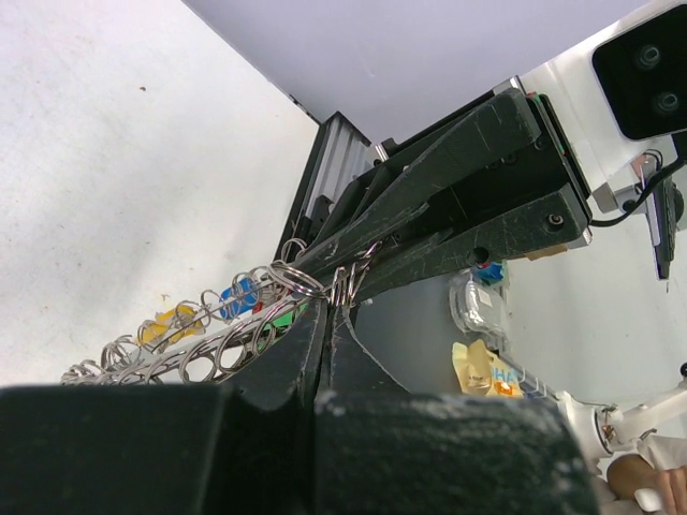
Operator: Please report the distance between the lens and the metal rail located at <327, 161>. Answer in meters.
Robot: It's roughly 0.72 m from the lens.
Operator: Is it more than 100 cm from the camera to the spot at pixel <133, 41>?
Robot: No
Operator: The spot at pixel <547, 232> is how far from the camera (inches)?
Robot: 7 in.
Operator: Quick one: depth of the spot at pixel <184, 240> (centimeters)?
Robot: Close to 48 cm.
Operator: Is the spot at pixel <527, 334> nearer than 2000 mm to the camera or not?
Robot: No
